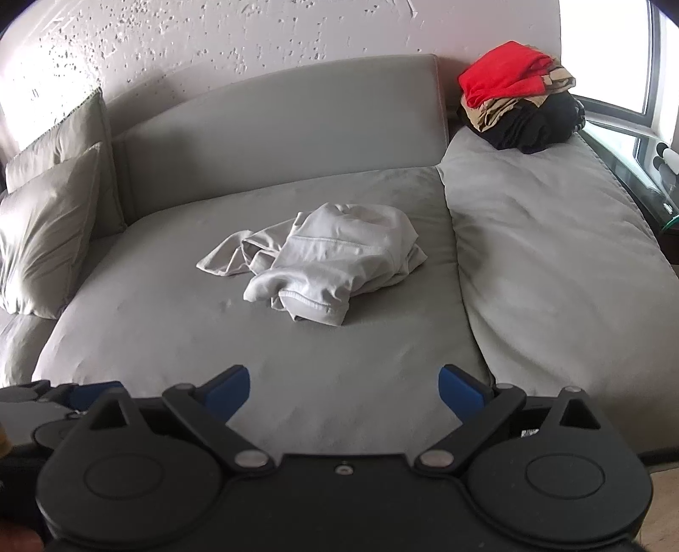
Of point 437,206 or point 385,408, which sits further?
point 437,206

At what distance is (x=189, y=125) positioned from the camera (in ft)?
2.189

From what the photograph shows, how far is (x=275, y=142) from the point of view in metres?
0.656

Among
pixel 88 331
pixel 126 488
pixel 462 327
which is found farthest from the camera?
pixel 88 331

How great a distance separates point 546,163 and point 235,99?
0.669 meters

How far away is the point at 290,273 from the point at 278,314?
0.223 feet

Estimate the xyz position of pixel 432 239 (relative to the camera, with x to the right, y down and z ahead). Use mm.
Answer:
(137, -81, 460)

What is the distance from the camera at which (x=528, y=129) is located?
425mm

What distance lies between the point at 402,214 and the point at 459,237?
10.1 cm

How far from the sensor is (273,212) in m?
0.587

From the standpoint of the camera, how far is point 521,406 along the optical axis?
7.5 cm

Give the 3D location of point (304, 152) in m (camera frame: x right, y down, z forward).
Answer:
(-0.080, -0.312, 0.654)

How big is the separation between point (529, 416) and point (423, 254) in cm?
34.7

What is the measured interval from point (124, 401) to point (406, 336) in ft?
0.951

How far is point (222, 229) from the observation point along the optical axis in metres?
0.589

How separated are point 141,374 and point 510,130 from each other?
2.286ft

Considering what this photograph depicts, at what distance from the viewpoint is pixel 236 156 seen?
685mm

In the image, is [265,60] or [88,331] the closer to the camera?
[88,331]

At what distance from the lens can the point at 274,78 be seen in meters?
0.591

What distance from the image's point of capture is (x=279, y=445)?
26.3 centimetres

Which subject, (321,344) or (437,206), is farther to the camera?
(437,206)

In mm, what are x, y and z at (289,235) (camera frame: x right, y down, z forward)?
(-74, -85, 453)

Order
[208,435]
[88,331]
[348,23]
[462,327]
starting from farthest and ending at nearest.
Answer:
[348,23], [88,331], [462,327], [208,435]
